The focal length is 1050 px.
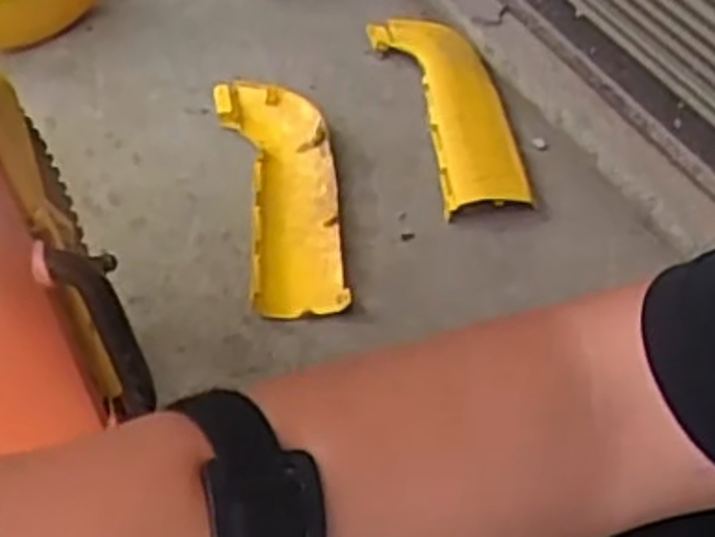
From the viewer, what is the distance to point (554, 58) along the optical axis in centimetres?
144.6

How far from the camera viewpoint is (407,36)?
152.5 cm

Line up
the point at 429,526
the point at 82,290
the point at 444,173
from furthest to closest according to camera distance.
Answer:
the point at 444,173, the point at 82,290, the point at 429,526

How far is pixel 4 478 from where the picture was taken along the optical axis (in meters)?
0.300

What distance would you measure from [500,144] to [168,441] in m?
1.043

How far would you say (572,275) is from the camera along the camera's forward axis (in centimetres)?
120.8

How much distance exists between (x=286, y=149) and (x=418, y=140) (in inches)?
6.84

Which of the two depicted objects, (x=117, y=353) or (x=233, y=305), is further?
(x=233, y=305)

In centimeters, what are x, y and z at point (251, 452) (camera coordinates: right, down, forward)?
(-3.3, 5.7, 32.6)

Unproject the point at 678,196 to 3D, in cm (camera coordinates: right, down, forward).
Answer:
(38.0, -8.6, 122.8)

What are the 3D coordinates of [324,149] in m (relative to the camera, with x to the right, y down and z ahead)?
(-0.043, -0.153, 1.345)

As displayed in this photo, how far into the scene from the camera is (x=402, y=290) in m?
1.203

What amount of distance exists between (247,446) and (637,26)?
113.3 cm

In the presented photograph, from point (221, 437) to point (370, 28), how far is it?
1.281m

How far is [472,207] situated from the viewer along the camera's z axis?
126.5cm

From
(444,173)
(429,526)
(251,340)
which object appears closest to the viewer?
(429,526)

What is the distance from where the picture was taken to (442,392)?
34.9 centimetres

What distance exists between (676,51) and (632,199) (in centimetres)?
19.5

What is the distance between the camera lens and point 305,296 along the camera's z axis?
1.189m

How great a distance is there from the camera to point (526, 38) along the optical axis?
1.484 m

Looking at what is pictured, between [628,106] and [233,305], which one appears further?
[628,106]

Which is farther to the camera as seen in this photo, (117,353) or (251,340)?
(251,340)

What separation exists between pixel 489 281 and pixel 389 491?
88.0cm
